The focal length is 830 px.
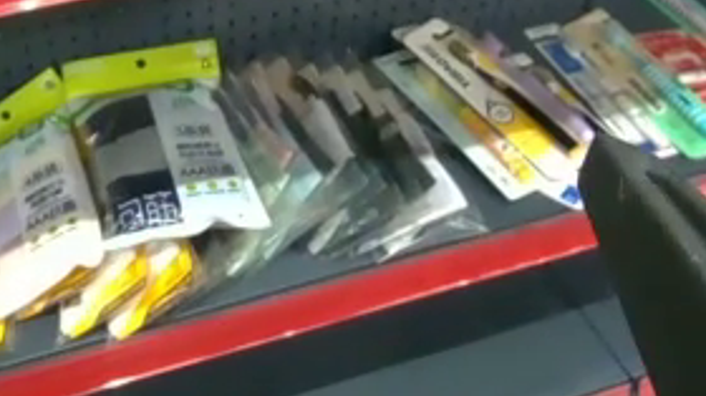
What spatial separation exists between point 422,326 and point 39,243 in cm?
62.8

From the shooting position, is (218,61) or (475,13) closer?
(218,61)

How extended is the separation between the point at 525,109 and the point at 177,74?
369mm

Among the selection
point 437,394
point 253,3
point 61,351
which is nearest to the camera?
point 61,351

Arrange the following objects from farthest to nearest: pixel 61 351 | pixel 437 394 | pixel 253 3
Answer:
pixel 437 394 → pixel 253 3 → pixel 61 351

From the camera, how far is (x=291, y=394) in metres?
1.105

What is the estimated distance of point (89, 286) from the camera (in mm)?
696

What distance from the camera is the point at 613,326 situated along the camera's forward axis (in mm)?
1234

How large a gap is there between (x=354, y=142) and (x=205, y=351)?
25.2cm

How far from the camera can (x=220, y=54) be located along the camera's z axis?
89.3 centimetres

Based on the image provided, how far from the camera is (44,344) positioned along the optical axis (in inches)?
27.40

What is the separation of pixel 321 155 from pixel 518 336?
1.682 ft

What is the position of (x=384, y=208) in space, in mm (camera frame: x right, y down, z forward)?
(24, 10, 786)

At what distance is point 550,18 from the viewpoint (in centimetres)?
109.8

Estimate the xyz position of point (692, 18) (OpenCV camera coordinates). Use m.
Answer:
(0.399, -0.217, 1.113)

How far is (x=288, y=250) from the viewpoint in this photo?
781 millimetres

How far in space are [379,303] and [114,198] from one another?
266 mm

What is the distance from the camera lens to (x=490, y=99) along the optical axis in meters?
0.928

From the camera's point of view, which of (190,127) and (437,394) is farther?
(437,394)

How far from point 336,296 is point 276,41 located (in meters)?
0.311

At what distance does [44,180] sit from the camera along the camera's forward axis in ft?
2.358

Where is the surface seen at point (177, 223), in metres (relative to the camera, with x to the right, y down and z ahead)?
(-0.146, 0.021, 0.681)
